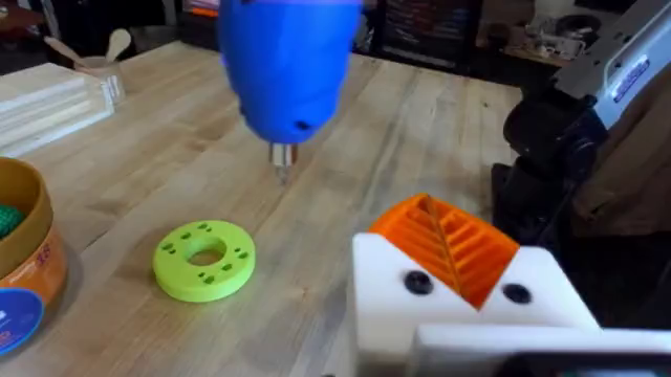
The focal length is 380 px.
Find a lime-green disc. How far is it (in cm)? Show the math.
Location: (194, 283)
Edges: (153, 261), (254, 261)
Span in the image = 254 - 153 = 101 px
Real span ≈ 8.6 cm
Depth = focal length · real span / span in the image = 380 · 8.6 / 101 = 32.4 cm
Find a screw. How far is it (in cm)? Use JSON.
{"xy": [417, 281], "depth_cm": 11.5}
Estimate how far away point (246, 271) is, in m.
0.340
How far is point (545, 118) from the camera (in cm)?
39.0
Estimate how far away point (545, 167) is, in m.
0.397
